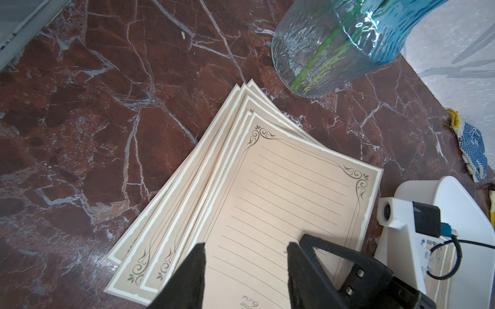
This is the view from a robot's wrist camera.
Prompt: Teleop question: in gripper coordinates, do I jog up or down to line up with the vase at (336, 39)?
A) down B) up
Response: B

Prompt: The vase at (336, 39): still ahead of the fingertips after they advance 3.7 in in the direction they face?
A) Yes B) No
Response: A

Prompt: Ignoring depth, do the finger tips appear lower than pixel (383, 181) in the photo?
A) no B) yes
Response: B

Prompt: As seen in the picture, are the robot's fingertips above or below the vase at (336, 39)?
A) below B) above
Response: A

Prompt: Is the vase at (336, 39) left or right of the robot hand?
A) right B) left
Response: A

